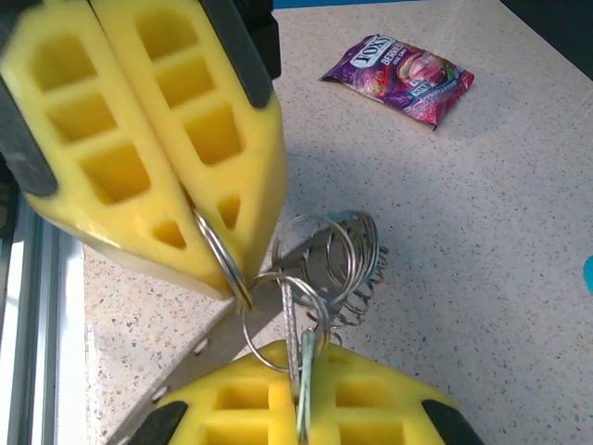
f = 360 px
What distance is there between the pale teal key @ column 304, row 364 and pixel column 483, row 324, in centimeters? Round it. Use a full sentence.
The vector from the pale teal key @ column 304, row 364 to pixel column 483, row 324 has a length of 29 centimeters.
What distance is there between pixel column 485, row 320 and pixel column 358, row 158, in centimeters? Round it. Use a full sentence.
The vector from pixel column 485, row 320 to pixel column 358, row 158 has a length of 20 centimeters.
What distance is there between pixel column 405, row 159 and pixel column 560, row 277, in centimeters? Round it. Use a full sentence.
The vector from pixel column 405, row 159 to pixel column 560, row 277 has a length of 19 centimeters.
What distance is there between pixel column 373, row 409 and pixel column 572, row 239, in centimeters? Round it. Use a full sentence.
The vector from pixel column 373, row 409 to pixel column 572, row 239 has a length of 41 centimeters.
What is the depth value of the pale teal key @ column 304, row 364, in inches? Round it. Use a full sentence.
From where the picture was taken, the pale teal key @ column 304, row 364 is about 3 inches away.
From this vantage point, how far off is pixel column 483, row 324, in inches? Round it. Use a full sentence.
Measured from the camera, pixel column 483, row 324 is 12 inches away.
